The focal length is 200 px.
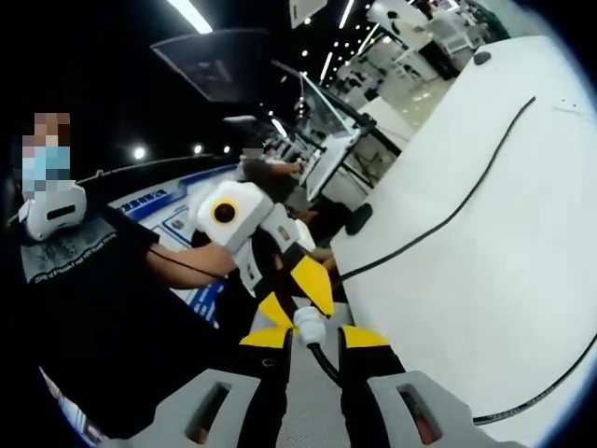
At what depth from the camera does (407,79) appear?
2.86 m

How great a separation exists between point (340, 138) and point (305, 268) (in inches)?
26.06

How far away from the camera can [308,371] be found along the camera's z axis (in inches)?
9.86

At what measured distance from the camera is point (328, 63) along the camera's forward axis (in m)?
3.95

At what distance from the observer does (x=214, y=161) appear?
300.9 cm

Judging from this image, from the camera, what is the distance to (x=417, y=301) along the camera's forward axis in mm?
239

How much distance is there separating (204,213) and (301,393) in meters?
0.27

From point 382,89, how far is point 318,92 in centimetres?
505.1

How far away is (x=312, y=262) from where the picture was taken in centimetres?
15.5

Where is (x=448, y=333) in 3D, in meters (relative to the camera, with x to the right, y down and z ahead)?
(0.166, 0.119, 0.166)

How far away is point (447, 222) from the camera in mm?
261

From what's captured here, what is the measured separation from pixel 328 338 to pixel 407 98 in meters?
4.39

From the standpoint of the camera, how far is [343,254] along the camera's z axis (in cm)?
51.2

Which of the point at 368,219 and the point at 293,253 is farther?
the point at 368,219

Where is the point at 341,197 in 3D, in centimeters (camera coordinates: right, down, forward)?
(33.1, -33.1, 184.7)

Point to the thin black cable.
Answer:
(322, 359)

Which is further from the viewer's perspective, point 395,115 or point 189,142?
point 189,142

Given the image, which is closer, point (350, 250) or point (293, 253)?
point (293, 253)
